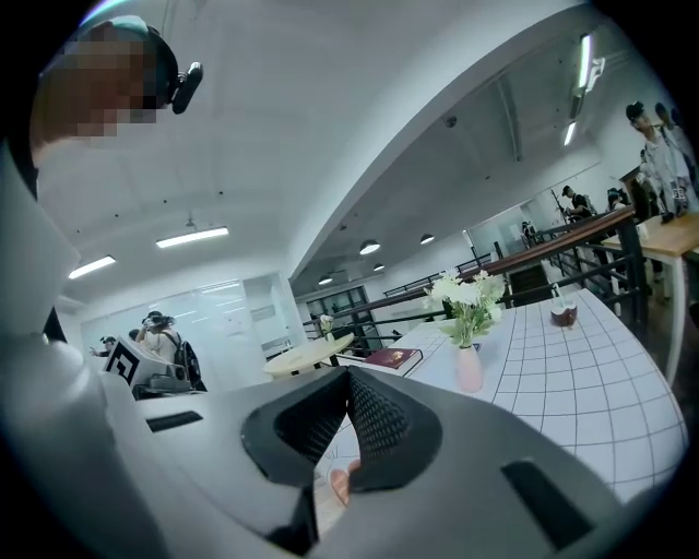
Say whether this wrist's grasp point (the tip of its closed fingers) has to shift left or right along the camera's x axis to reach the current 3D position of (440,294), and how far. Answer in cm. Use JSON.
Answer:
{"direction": "right", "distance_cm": 24.1}

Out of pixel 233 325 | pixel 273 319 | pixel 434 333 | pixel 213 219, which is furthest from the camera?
pixel 273 319

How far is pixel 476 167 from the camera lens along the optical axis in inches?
109.88

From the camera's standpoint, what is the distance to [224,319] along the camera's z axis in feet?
9.399

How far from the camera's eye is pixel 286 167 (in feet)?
7.552

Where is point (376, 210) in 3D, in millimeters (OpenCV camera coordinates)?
(688, -1818, 3926)

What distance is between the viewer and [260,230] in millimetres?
3351

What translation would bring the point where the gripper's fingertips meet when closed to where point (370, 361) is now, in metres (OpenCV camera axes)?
(0.103, 0.296, 0.571)

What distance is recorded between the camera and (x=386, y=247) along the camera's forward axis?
5596 millimetres

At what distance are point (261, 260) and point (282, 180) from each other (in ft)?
5.613

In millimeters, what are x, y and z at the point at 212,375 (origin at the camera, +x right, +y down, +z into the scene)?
(-2682, 1825, 2435)

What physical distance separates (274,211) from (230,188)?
1.027m

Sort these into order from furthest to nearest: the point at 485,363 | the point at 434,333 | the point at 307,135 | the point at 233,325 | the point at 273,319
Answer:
the point at 273,319 → the point at 233,325 → the point at 307,135 → the point at 434,333 → the point at 485,363

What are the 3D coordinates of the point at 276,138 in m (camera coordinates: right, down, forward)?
(-0.993, -1.992, 1.738)

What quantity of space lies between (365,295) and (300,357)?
496.6 centimetres

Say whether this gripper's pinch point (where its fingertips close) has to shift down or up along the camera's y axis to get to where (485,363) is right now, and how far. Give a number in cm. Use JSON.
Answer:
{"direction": "down", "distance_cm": 19.7}

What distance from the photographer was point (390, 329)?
17.863ft

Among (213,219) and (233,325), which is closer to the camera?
(213,219)

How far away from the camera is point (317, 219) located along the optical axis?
2200 mm

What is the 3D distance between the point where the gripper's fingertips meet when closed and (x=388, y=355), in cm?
65.6

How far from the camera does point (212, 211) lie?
2430 millimetres

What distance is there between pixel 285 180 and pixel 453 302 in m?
3.185

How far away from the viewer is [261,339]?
328.6 centimetres

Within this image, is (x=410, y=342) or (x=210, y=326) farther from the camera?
(x=210, y=326)

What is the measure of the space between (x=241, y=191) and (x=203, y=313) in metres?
2.494

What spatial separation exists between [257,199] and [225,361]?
325.5cm

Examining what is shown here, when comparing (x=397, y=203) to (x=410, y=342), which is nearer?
(x=410, y=342)
